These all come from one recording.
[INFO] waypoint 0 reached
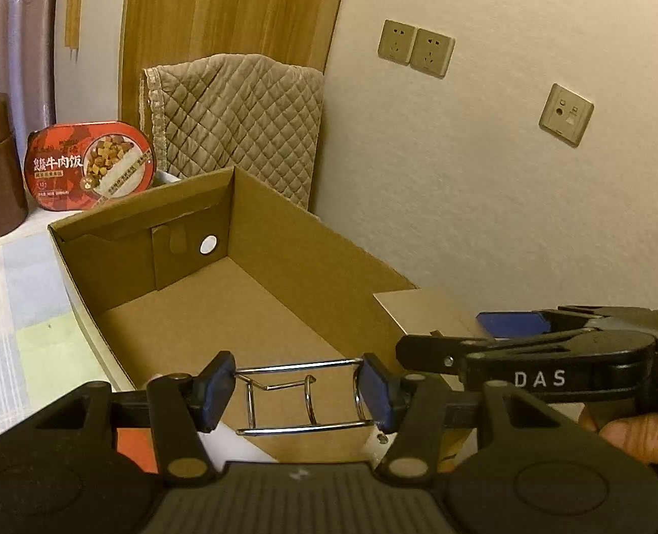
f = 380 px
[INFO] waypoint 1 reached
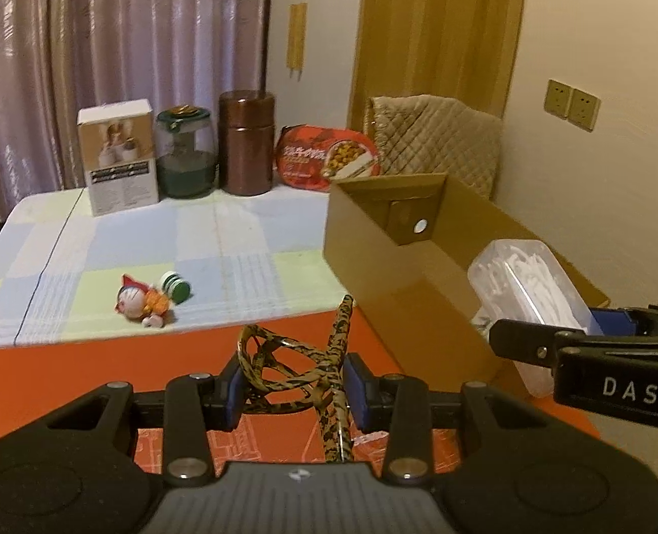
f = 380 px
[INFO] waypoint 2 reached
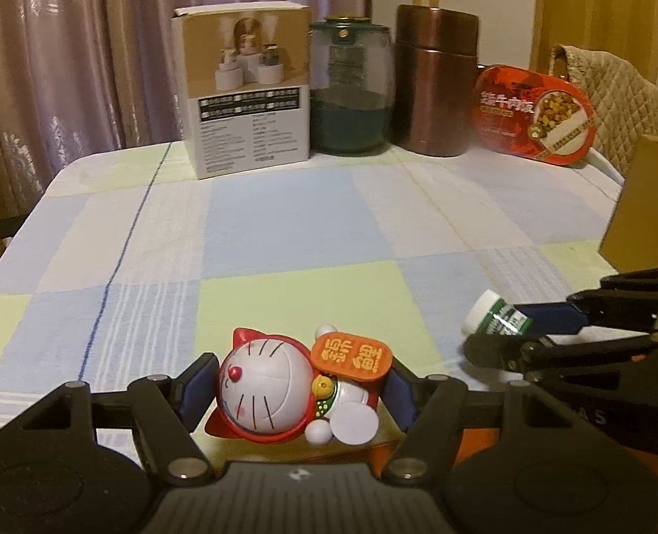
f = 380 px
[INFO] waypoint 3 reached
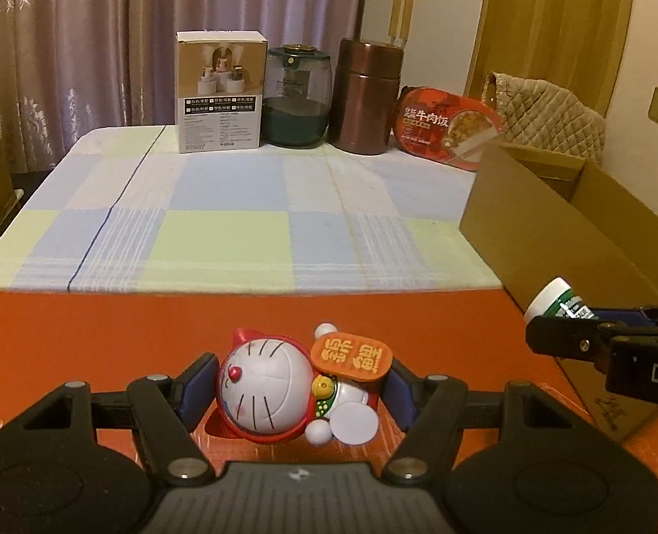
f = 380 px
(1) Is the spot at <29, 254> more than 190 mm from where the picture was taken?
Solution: yes
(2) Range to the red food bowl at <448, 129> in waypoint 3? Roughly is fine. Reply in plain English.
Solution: The distance between the camera and the red food bowl at <448, 129> in waypoint 3 comes out to 625 mm.
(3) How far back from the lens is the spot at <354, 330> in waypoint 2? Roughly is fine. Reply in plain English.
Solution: In camera coordinates, the spot at <354, 330> in waypoint 2 has a depth of 232 mm.
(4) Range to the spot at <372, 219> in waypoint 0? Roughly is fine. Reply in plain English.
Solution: The camera is separated from the spot at <372, 219> in waypoint 0 by 915 mm.
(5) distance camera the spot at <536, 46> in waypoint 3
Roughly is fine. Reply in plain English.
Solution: The spot at <536, 46> in waypoint 3 has a depth from the camera of 642 mm.
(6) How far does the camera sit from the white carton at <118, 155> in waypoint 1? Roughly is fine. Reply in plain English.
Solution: Relative to the camera, the white carton at <118, 155> in waypoint 1 sits at a depth of 558 mm.
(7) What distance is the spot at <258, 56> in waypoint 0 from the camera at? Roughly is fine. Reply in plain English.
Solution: In camera coordinates, the spot at <258, 56> in waypoint 0 has a depth of 640 mm.
